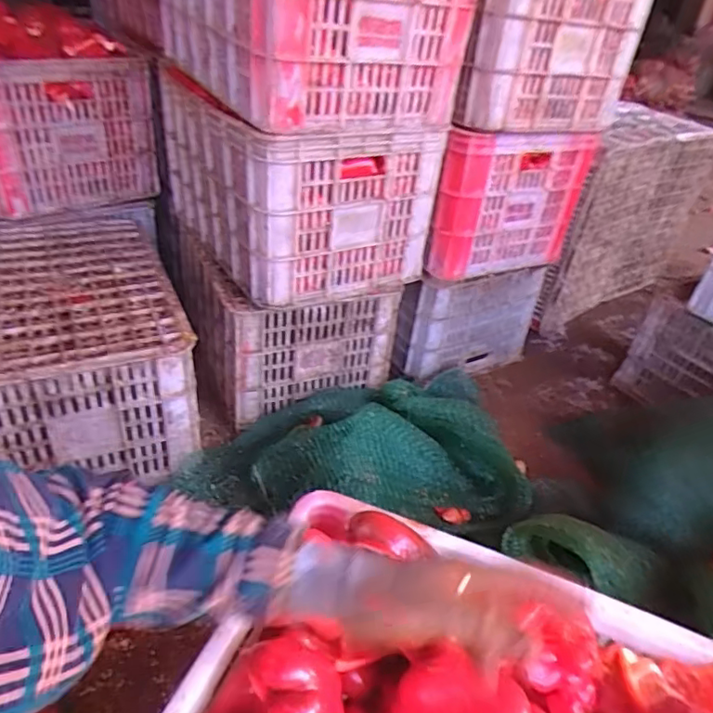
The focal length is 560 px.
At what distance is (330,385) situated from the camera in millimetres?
1135

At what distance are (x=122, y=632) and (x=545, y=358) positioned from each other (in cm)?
111.8

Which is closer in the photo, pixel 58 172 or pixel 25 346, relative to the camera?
pixel 25 346

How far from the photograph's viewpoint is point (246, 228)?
2.887 ft

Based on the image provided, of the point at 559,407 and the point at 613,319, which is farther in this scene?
the point at 613,319

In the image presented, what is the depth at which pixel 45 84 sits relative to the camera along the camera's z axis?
0.94 m

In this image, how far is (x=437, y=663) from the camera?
0.48 metres

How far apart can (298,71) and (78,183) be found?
60.9cm

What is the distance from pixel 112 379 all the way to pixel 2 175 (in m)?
0.49

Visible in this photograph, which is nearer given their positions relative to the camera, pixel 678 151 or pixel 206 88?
pixel 206 88

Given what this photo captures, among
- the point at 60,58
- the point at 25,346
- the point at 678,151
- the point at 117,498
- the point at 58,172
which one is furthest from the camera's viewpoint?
the point at 678,151

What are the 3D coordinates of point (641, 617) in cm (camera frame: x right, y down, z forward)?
(28.7, 26.3, 56.5)

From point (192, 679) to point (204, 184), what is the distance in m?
0.78

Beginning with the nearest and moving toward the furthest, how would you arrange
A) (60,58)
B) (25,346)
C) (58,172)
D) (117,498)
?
(117,498)
(25,346)
(60,58)
(58,172)

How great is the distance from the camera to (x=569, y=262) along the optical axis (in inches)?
56.65

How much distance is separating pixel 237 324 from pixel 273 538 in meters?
0.64

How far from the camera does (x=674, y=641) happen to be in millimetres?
553

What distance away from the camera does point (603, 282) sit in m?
1.70

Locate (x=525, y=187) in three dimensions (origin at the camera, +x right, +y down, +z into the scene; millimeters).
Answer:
(334, -336, 1116)

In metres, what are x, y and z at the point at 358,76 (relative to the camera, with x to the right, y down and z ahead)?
(0.003, -0.395, 0.793)

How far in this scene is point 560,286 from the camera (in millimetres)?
1500

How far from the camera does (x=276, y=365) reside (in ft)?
3.42

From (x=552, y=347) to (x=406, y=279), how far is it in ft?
2.19
